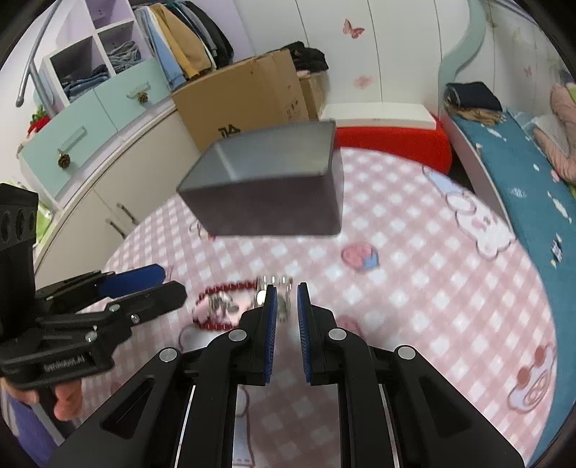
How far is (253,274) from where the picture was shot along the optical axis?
0.623 ft

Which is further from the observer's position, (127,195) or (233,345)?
(127,195)

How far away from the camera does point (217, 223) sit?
0.700 feet

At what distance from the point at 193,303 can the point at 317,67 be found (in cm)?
123.4

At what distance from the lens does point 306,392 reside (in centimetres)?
12.0

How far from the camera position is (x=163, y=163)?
0.780 meters

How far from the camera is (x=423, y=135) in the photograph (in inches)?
34.35

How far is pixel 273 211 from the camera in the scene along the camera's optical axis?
0.594 feet

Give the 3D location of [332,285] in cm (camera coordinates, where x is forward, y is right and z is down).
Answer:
(16.4, 3.7, 3.5)

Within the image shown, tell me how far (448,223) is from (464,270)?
0.050 metres

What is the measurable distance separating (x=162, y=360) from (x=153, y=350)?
0.482 ft

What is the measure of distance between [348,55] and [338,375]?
146.0 cm

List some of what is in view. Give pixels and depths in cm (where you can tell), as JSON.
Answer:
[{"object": "red bench", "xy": [392, 140], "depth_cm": 96.8}, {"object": "bracelet", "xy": [219, 288]}]

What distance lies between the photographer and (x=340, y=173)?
0.640ft

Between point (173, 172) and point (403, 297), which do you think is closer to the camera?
point (403, 297)

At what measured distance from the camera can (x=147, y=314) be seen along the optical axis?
0.104 meters

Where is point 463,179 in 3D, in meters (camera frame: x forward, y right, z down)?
(1.034, 1.138, -0.385)

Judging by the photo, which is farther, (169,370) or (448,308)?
(448,308)
